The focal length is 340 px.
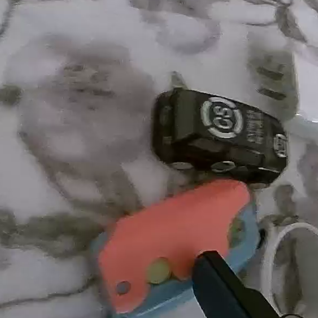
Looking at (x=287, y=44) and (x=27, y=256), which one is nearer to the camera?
(x=27, y=256)

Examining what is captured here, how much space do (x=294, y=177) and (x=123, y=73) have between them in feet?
0.355

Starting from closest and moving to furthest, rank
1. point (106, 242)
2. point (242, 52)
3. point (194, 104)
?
point (106, 242)
point (194, 104)
point (242, 52)

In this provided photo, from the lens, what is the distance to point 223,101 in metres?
0.138

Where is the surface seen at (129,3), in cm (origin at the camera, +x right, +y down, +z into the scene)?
(-1.2, -8.3, 16.6)

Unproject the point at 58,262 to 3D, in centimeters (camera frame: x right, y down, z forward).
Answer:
(-3.8, 4.1, 12.3)

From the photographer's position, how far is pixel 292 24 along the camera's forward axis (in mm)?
214

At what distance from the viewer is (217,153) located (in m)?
0.138

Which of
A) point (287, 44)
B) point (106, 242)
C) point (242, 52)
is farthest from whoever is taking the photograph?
point (287, 44)

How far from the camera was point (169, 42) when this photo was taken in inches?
6.42

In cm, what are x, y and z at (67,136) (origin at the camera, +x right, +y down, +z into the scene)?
(-3.8, -1.0, 13.6)

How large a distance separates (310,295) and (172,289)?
8.5cm

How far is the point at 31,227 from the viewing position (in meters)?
0.122

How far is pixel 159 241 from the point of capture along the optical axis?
4.71 inches

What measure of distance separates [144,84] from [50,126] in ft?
0.160

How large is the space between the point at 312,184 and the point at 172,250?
0.108 metres

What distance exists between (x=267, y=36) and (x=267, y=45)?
0.010 m

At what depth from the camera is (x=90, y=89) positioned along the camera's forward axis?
0.145m

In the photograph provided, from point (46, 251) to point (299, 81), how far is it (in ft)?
0.485

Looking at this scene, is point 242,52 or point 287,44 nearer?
point 242,52

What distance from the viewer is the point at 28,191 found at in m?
0.125

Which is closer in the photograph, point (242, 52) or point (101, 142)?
point (101, 142)

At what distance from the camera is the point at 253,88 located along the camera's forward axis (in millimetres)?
176
